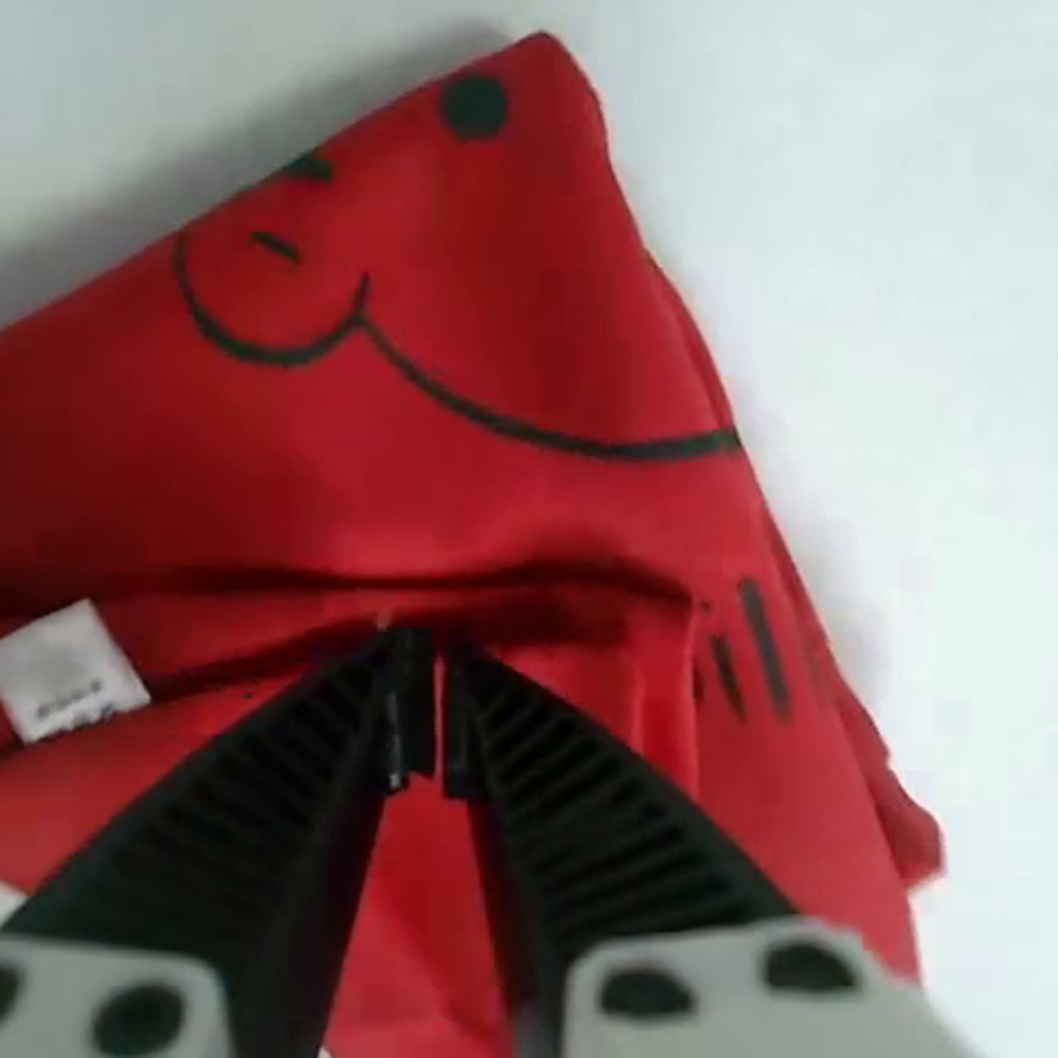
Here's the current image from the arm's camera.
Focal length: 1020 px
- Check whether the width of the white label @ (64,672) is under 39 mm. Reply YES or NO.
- YES
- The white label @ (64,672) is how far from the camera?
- 143 mm
